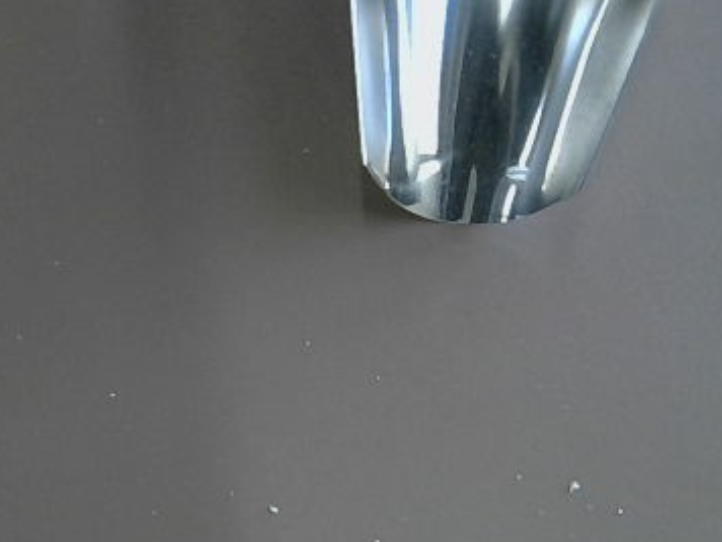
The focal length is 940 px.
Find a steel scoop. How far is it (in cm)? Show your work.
Location: (499, 27)
Edges: (355, 70), (627, 70)
Size in pixels = 627 - 355 = 272 px
Actual size ≈ 8.2 cm
Depth = focal length · actual size / size in pixels = 940 · 8.2 / 272 = 28.3 cm
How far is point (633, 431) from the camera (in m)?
0.32
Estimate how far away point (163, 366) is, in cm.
32.2
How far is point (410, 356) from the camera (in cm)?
31.6
